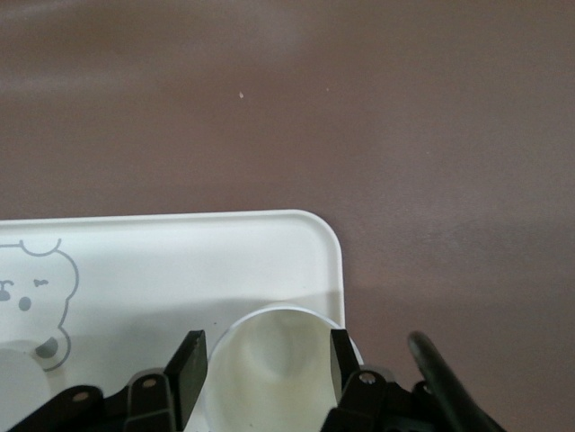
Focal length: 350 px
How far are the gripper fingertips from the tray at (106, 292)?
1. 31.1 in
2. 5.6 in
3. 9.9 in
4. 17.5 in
2. 5.6 in
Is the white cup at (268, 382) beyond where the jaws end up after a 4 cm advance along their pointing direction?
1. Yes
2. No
1. Yes
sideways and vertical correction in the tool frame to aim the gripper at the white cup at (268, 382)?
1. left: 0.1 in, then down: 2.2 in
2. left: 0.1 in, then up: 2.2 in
1. left: 0.1 in, then down: 2.2 in
